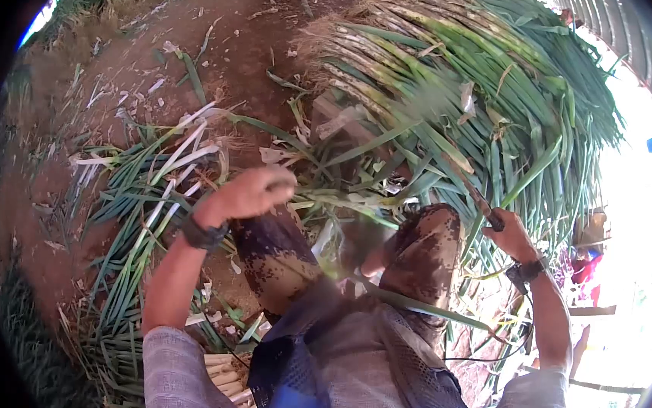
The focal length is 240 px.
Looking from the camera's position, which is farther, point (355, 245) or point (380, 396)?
point (355, 245)

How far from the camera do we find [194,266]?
30.1cm

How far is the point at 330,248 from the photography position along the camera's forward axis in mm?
846

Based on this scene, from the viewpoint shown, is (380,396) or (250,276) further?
(250,276)

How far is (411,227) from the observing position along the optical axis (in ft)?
1.556

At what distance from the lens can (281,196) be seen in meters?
0.370

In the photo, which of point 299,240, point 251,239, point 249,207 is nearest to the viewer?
point 249,207

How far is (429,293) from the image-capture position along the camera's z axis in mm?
421

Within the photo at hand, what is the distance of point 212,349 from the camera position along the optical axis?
0.665m

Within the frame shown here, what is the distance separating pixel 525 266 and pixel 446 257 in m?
0.171

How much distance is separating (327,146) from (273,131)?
231 mm

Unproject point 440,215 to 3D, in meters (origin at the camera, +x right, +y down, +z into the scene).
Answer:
(0.230, 0.021, 0.432)

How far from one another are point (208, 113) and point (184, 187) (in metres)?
0.330

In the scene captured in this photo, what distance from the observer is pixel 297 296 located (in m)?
0.403

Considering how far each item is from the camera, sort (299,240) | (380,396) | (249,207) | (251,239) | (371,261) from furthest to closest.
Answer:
(371,261), (299,240), (251,239), (249,207), (380,396)

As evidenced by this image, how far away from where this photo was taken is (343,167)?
3.139 feet

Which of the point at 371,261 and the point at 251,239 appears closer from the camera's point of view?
the point at 251,239

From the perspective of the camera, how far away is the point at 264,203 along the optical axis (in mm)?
344

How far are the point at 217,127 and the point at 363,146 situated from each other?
0.620 m

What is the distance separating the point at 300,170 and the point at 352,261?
1.338 feet

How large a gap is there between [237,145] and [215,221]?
0.655m

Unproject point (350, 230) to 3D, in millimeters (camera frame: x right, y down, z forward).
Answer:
(94, 100, 884)

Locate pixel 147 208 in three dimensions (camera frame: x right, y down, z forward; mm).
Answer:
(-733, 12, 751)
